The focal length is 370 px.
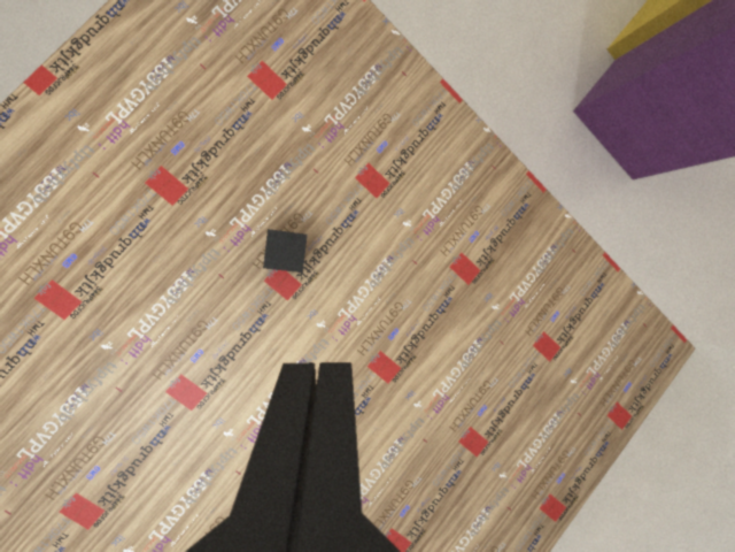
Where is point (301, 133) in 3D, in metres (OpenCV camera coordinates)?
(-0.073, -0.157, 0.413)

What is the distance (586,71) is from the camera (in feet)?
5.06

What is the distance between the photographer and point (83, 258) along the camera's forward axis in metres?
0.38

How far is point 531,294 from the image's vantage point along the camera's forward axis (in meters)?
0.48

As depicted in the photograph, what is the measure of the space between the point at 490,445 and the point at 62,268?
1.716 feet

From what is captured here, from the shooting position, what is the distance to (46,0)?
1150 mm

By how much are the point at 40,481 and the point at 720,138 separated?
1.83 m

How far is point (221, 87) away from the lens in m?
0.39

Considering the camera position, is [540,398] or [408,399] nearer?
[408,399]

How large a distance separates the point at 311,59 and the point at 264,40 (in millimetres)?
52

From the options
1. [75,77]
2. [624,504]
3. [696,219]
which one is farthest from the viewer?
[696,219]

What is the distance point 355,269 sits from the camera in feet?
1.42

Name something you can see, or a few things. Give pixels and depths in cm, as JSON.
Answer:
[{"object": "block", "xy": [285, 251], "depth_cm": 37.6}]

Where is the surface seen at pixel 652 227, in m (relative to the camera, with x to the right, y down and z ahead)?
(1.255, -0.215, 1.644)

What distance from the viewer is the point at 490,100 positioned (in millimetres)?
1463

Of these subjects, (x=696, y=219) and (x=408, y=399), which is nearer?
(x=408, y=399)

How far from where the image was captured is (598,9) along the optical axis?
1.54 m

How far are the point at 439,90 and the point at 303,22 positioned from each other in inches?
6.63
